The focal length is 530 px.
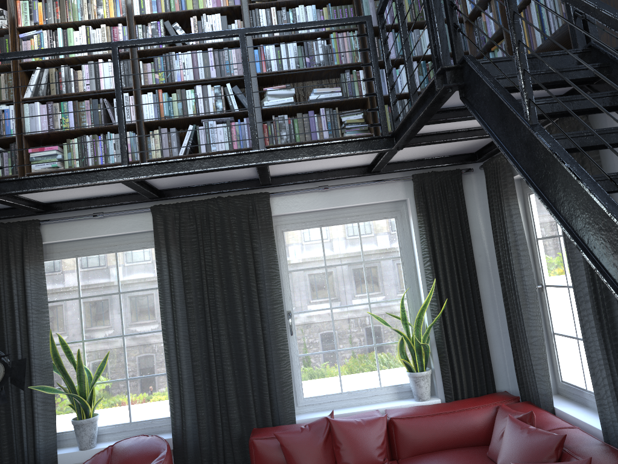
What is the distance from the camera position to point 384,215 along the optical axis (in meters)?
4.48

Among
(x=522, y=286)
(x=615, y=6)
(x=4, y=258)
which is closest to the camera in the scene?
(x=615, y=6)

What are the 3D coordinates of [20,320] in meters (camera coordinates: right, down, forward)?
(-2.17, 0.83, 4.02)

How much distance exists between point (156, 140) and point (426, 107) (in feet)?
7.56

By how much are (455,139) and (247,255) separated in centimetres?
178

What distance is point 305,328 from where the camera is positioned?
437 centimetres

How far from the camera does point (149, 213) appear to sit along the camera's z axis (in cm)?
429

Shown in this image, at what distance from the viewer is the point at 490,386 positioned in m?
4.12

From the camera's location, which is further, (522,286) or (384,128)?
(522,286)

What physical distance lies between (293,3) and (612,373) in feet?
11.1

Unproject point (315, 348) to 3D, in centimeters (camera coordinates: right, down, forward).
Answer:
(5, 113, 436)

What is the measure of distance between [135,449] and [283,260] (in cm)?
174

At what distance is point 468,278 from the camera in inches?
165

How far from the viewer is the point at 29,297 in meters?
4.11

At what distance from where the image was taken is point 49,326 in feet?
13.5

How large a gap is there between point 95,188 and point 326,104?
6.08 feet

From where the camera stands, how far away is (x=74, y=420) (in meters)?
4.11

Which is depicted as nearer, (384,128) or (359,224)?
(384,128)

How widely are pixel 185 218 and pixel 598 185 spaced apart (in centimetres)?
323

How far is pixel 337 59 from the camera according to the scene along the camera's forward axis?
4217 millimetres

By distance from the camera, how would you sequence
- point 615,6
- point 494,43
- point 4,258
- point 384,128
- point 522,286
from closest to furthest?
1. point 494,43
2. point 615,6
3. point 384,128
4. point 522,286
5. point 4,258

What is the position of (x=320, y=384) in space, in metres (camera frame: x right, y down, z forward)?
(0.09, 1.41, 4.32)

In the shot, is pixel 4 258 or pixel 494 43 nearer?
pixel 494 43
